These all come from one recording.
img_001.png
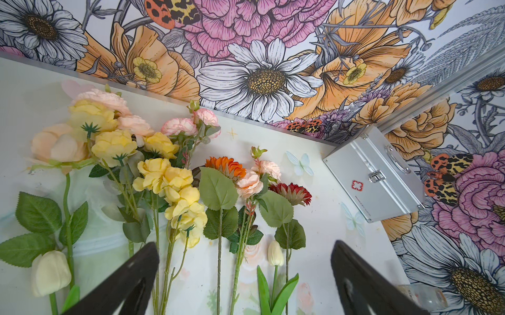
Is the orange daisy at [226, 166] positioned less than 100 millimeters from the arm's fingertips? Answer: No
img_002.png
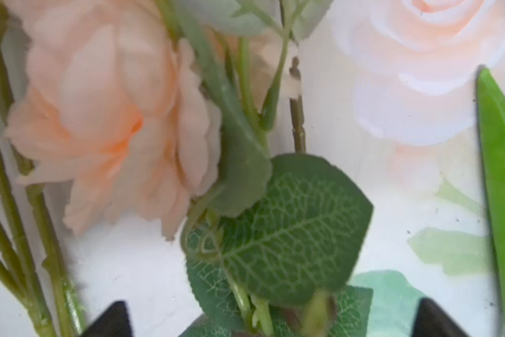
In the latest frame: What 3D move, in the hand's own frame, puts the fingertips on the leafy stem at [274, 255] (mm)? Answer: 1 millimeter left; 30 millimeters up; 7 millimeters back
